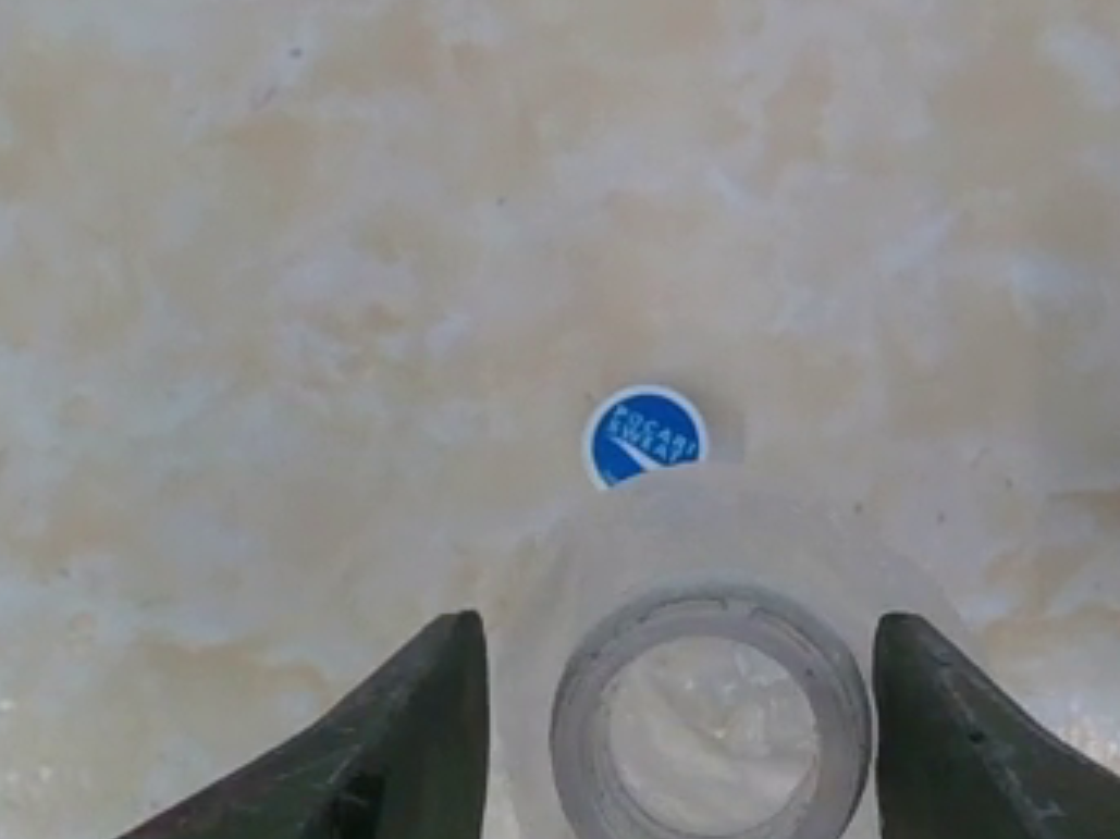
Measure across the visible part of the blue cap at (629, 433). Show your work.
Actual size ≈ 2.8 cm
Opposite edges: (584, 446), (701, 413)
Apparent size = sqrt((701 - 584)^2 + (446 - 413)^2) = 122 px
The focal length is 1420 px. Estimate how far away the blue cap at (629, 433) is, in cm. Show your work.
Distance = focal length * actual size / apparent size = 1420 * 2.8 / 122 = 32.6 cm
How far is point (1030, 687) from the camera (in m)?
0.33
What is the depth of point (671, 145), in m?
0.35
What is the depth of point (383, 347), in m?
0.34
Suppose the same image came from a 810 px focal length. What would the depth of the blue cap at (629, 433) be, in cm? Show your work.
Distance = focal length * actual size / apparent size = 810 * 2.8 / 122 = 18.6 cm
